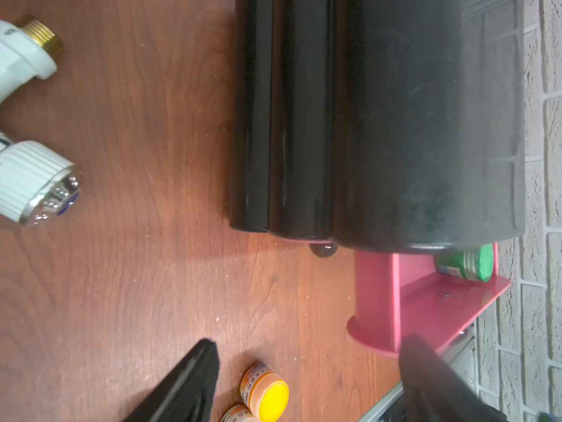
What distance is the white tap fitting from the robot's fingertips?
A) 15.6 cm B) 7.9 cm C) 2.0 cm D) 4.0 cm
A) 15.6 cm
